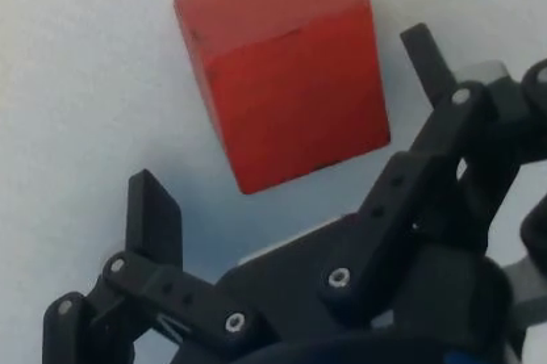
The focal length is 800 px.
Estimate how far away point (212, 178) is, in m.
0.299
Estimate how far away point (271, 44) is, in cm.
21.6
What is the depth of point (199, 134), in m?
0.287
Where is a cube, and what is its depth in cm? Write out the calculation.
Location: (280, 37)
Endpoints: (204, 98), (373, 36)
Apparent span = sqrt((373 - 204)^2 + (98 - 36)^2) = 180 px
True span: about 4.9 cm
Distance = focal length * true span / apparent span = 800 * 4.9 / 180 = 21.8 cm
